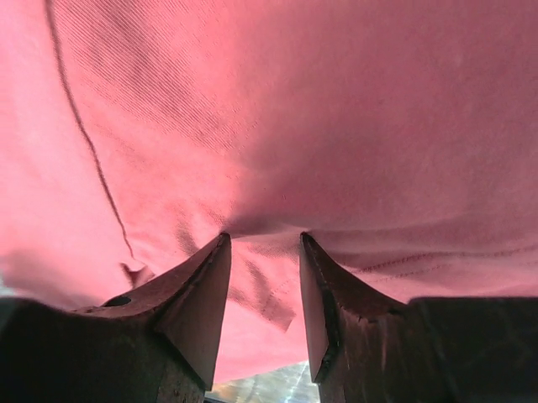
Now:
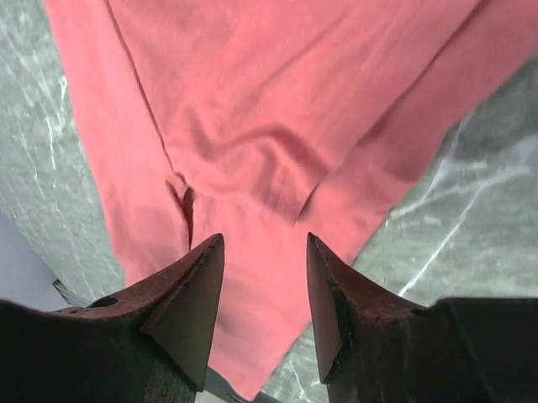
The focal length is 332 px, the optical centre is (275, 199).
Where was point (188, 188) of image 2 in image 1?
moved
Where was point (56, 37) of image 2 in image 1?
out of view
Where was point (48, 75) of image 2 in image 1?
out of view
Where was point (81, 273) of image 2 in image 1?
hidden
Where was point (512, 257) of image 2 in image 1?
out of view
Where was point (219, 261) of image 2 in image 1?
on the gripper
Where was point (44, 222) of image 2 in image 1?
hidden
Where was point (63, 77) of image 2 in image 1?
out of view
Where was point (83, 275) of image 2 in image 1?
hidden
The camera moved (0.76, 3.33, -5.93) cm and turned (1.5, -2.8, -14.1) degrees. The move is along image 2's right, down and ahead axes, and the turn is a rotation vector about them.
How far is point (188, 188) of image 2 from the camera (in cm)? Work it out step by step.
In image 1: it moved, so can't triangulate
Depth by eye ≈ 25.1 cm
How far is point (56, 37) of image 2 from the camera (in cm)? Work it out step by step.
In image 1: out of view, so can't triangulate
Depth by eye ≈ 22.8 cm
